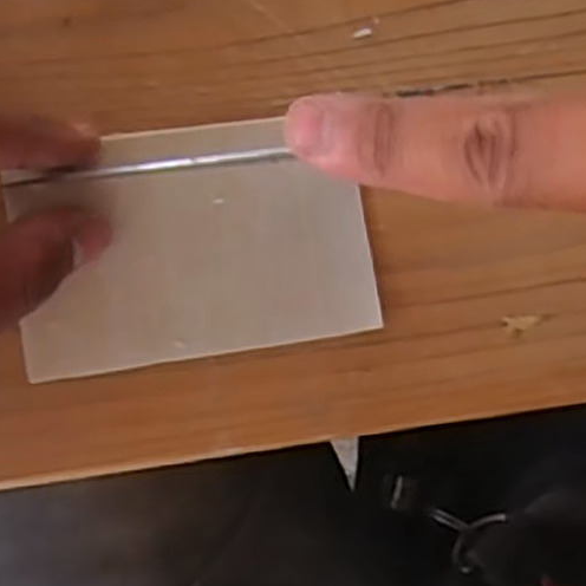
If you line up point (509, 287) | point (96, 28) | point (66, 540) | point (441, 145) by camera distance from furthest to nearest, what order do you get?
point (66, 540), point (509, 287), point (96, 28), point (441, 145)

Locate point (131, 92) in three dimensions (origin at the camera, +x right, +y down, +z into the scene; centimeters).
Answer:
(-4.5, -5.6, 25.3)

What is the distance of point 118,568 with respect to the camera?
1.156 feet

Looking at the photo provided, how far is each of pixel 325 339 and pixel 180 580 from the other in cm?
14.4

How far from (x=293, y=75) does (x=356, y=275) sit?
0.060 m

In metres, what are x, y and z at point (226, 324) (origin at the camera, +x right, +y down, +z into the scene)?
(-0.019, 0.009, 0.258)

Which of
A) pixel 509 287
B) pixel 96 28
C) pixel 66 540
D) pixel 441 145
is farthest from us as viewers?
pixel 66 540

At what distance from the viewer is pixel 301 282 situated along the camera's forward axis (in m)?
0.261

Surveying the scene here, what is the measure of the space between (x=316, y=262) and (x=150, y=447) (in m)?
0.069

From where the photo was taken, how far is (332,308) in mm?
262

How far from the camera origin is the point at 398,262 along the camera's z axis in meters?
0.270

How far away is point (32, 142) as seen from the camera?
0.225 metres

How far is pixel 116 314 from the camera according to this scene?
0.830 feet

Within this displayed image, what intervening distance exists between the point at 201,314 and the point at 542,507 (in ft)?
0.672

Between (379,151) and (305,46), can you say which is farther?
(305,46)

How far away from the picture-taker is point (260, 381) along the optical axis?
0.260 meters

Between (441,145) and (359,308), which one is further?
(359,308)

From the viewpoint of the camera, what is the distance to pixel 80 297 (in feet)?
0.823

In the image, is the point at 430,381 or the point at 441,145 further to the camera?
the point at 430,381

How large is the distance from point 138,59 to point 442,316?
11.4 centimetres

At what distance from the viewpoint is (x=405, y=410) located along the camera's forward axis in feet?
0.892

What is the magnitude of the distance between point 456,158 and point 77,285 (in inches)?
4.64

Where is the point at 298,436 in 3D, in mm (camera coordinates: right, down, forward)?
(1, 40, 264)
